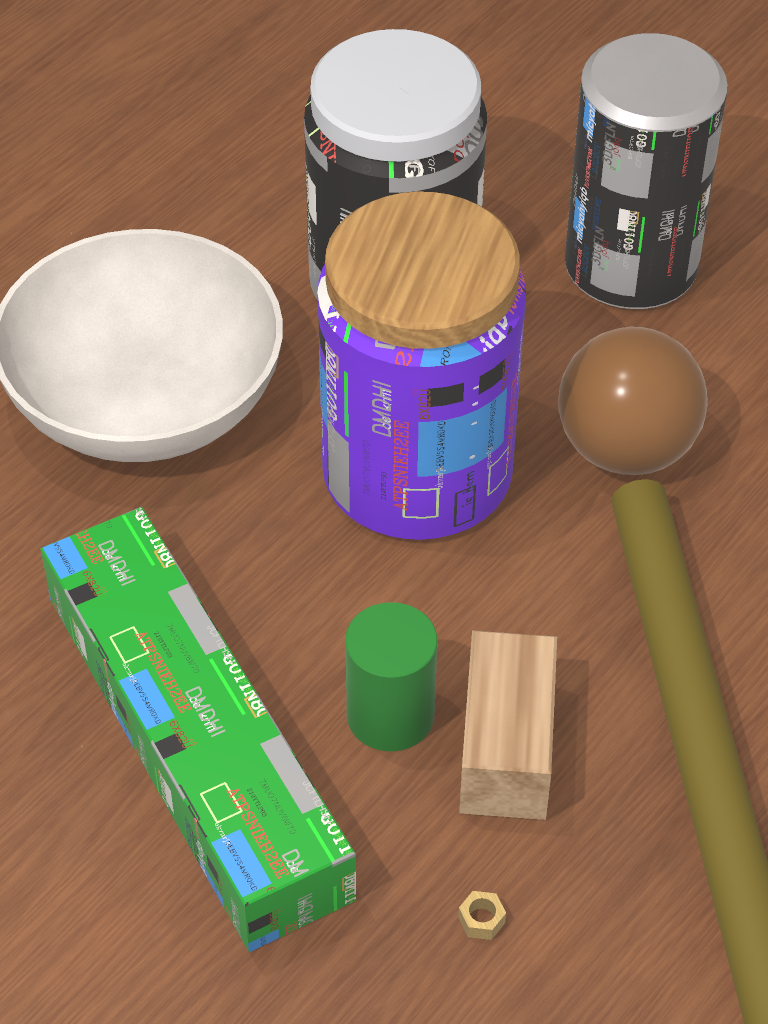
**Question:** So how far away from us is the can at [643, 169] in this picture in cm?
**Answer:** 100.2 cm

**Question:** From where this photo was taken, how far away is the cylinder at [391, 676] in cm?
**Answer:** 87.5 cm

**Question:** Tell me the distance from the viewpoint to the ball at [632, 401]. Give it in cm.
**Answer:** 96.2 cm

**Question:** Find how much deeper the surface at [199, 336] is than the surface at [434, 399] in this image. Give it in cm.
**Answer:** 14.6 cm

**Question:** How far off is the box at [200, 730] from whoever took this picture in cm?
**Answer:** 87.8 cm

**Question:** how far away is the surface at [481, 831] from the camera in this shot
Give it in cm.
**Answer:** 89.4 cm

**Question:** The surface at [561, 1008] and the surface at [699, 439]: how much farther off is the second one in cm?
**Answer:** 18.0 cm

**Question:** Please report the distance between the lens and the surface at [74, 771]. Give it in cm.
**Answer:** 91.1 cm

